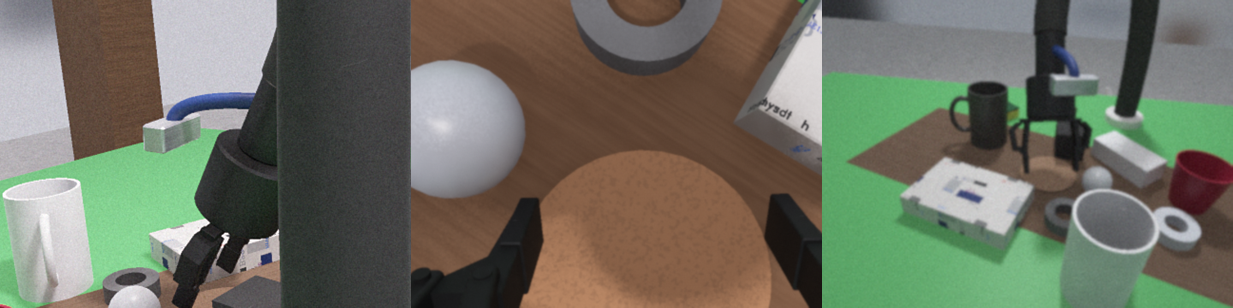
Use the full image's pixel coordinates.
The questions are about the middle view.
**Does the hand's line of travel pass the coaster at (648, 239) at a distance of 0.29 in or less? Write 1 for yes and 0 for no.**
0

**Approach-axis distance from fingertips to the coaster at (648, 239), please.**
0.5 in.

